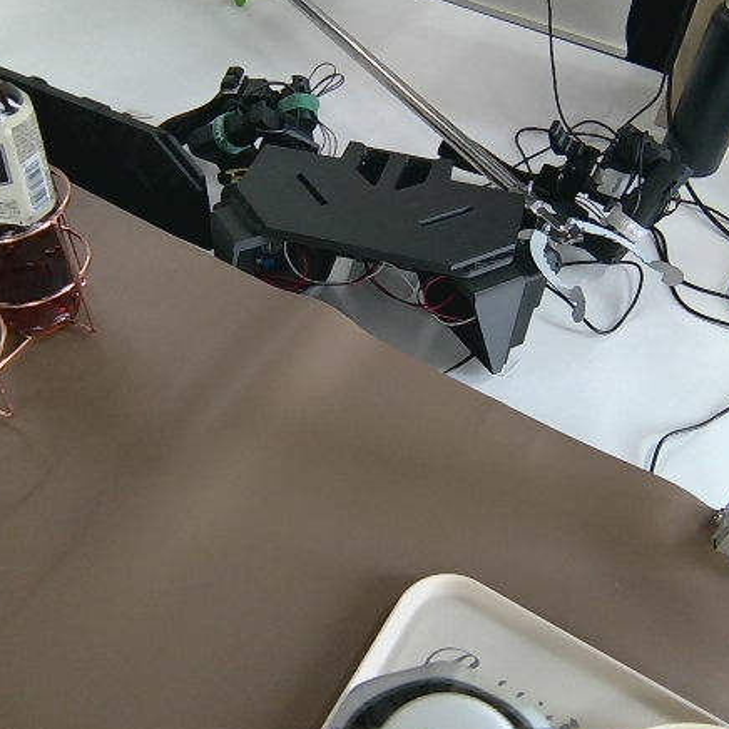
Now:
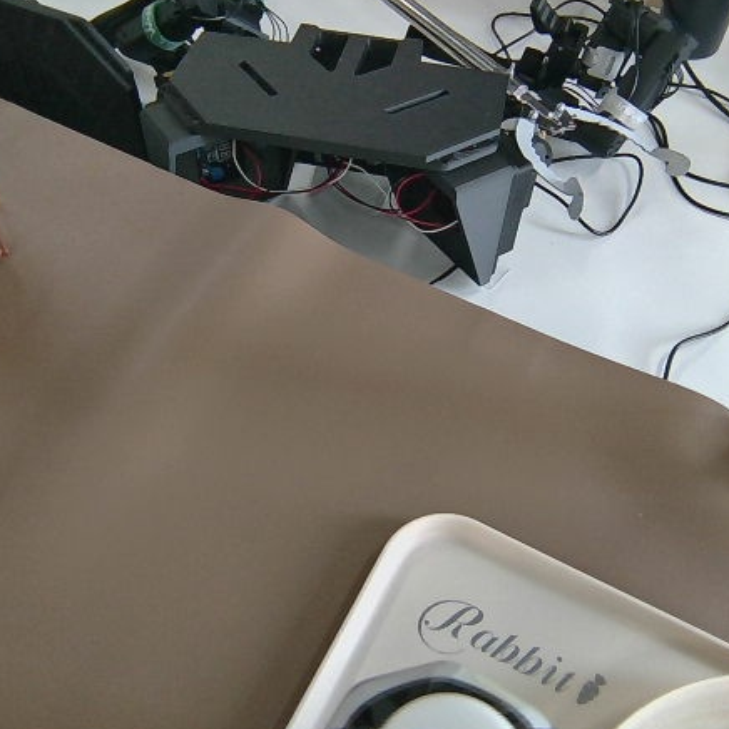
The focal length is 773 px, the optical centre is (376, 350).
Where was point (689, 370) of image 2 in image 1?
[673, 460]
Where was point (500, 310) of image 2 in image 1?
[508, 400]
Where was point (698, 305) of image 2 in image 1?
[685, 401]
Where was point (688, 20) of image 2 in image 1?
[689, 144]
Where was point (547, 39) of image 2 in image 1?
[562, 158]
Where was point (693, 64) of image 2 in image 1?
[693, 182]
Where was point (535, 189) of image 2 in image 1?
[546, 291]
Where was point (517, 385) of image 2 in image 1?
[518, 467]
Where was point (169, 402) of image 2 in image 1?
[225, 465]
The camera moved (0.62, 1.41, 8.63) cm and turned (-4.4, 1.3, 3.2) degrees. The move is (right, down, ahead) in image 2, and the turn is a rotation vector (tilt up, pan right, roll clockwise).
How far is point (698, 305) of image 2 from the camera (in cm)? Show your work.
Same point in image 1: (685, 401)
Lens distortion: small
Corrected for the turn = (685, 401) rotated by (4.4, -1.3, -3.2) degrees = (665, 325)
Parallax in x = 665 - 698 = -33 px
Pixels from centre = 665 - 376 = 289 px
Depth = (focal length · move right - pixels from centre · move ahead) / parallax = (773 · 0.62 - 289 · 8.63) / (-33) = (479.26 - 2494.07) / (-33) = -2014.81 / (-33) = 61.1 cm
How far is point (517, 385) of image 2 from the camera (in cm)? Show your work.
Same point in image 1: (518, 467)
Lens distortion: small
Corrected for the turn = (518, 467) rotated by (4.4, -1.3, -3.2) degrees = (503, 399)
Parallax in x = 503 - 517 = -14 px
Pixels from centre = 503 - 376 = 127 px
Depth = (focal length · move right - pixels from centre · move ahead) / parallax = (773 · 0.62 - 127 · 8.63) / (-14) = (479.26 - 1096.01) / (-14) = -616.75 / (-14) = 44.1 cm
